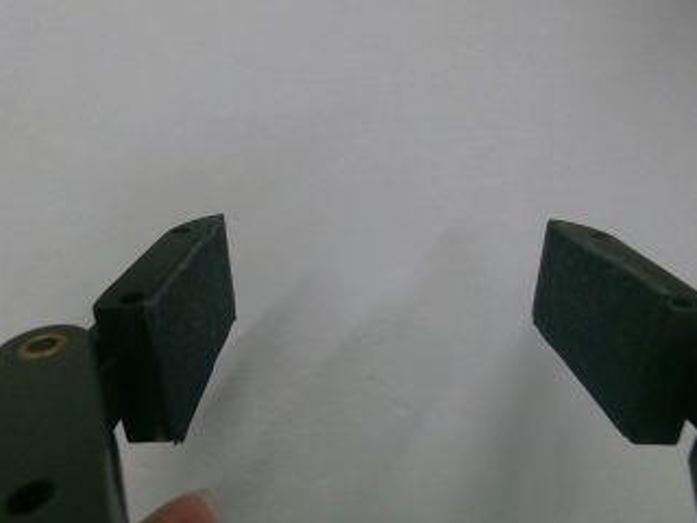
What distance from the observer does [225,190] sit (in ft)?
0.469

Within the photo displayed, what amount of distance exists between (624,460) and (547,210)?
0.073 metres

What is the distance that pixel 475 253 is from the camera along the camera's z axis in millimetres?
137

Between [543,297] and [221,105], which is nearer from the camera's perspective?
[543,297]

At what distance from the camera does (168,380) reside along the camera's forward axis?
73 millimetres

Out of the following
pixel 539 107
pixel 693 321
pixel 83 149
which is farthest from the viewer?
pixel 539 107

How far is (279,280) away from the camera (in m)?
0.130

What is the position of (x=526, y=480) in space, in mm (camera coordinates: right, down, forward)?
(41, 50, 108)

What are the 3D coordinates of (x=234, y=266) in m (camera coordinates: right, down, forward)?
(-0.032, 0.002, 0.131)

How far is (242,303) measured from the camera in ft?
0.411

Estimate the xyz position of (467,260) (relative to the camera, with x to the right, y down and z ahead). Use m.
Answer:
(0.034, 0.000, 0.136)

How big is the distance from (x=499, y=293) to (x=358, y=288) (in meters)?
0.040

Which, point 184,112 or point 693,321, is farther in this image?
point 184,112

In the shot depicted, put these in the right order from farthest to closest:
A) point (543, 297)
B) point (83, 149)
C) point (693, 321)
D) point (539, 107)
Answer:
point (539, 107)
point (83, 149)
point (543, 297)
point (693, 321)

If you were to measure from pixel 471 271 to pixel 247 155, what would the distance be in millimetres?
78

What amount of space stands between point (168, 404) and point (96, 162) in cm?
10.3

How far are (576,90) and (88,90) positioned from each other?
175 millimetres

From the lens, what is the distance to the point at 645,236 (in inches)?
5.66

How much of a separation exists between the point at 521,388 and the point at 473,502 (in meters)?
0.030

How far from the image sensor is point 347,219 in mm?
141

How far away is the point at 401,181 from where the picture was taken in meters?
0.149

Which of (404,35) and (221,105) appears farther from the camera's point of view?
(404,35)

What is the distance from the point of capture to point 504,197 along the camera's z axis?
0.148 metres
